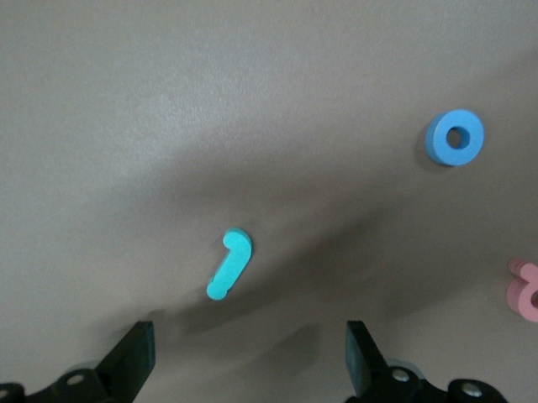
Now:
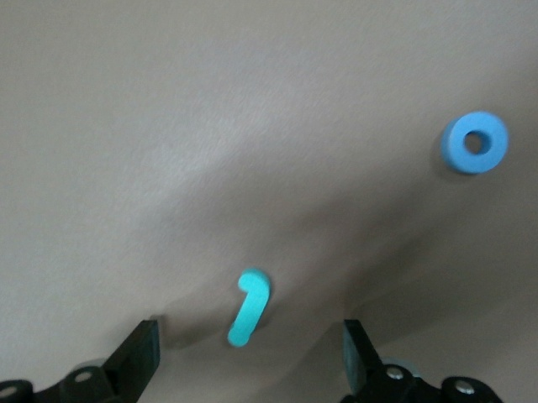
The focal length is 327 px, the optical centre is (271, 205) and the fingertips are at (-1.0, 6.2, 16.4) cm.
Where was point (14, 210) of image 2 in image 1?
out of view
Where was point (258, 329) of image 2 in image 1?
[238, 285]
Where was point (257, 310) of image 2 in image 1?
[238, 266]
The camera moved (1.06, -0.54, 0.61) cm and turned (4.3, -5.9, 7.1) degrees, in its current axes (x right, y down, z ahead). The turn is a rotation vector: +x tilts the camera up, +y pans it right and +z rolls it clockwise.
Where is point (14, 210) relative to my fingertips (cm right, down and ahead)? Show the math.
Same point in image 1: out of view, so can't triangulate
Estimated depth ≈ 14.7 cm
Right of the camera = (x - centre x) · depth / focal length = (14 - 271) · 14.7 / 327 = -11.6 cm
Down from the camera = (y - centre y) · depth / focal length = (210 - 205) · 14.7 / 327 = 0.2 cm
Offset = (right, down, depth) - fingertips = (-11.6, 0.2, 14.7) - (-1.0, 6.2, 16.4) = (-10.6, -6.0, -1.7) cm
Would closing now pinch that exact spot? no
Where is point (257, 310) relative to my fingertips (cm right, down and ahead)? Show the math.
Same point in image 1: (238, 266)
Lens distortion: small
With the camera's turn undone = (238, 266) rotated by (-4.3, 5.9, -7.1) degrees = (281, 293)
Shift in x = 281 - 257 = 24 px
Pixels from centre = 281 - 271 = 10 px
Depth = (focal length · move right - pixels from centre · move ahead) / shift = (327 · 1.06 - 10 · 0.61) / 24 = (346.62 - 6.1) / 24 = 340.52 / 24 = 14.2 cm
Right of the camera = (x - centre x) · depth / focal length = (257 - 271) · 14.2 / 327 = -0.6 cm
Down from the camera = (y - centre y) · depth / focal length = (310 - 205) · 14.2 / 327 = 4.6 cm
Offset = (right, down, depth) - fingertips = (-0.6, 4.6, 14.2) - (-1.0, 6.2, 16.4) = (0.4, -1.6, -2.2) cm
Would closing now pinch that exact spot? no
